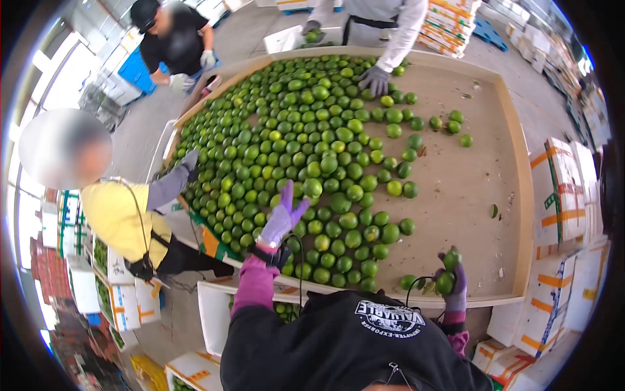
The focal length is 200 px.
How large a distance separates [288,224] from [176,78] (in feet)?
3.445

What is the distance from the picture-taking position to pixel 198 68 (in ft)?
3.279

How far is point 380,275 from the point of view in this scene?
57.7 cm

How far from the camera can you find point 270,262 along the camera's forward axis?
1.347 ft

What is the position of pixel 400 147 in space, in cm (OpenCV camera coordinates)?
(32.2, -15.2, 66.7)

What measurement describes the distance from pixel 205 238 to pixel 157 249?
0.716ft

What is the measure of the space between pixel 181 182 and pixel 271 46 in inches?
78.32

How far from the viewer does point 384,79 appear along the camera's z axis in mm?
682

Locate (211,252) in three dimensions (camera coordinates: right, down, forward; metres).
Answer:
(-0.375, 0.236, 0.657)

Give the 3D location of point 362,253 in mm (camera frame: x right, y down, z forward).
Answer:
(155, 193, 574)

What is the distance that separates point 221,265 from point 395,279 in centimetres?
118.7

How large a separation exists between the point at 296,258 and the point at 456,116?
803mm

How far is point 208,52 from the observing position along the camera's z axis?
89.1cm

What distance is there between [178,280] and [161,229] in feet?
4.068

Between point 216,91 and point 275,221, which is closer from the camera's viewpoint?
point 275,221

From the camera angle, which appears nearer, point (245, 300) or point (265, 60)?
point (245, 300)

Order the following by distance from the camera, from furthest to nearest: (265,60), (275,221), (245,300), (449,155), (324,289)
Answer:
(265,60) → (449,155) → (324,289) → (275,221) → (245,300)

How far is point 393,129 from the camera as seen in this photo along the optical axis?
0.648 meters

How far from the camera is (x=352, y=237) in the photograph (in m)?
0.588

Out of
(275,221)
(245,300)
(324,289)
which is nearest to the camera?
(245,300)

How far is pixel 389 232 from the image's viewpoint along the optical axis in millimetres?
558

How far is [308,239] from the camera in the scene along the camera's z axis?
670mm

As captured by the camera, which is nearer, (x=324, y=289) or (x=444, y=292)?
(x=444, y=292)
